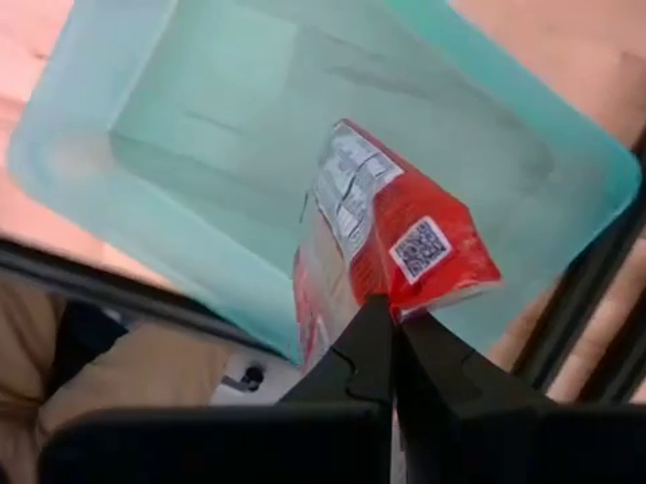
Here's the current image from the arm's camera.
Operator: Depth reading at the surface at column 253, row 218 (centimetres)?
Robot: 28.1cm
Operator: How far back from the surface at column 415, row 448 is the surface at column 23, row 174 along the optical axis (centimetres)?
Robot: 21.2cm
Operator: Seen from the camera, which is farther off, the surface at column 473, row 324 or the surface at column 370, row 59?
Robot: the surface at column 473, row 324
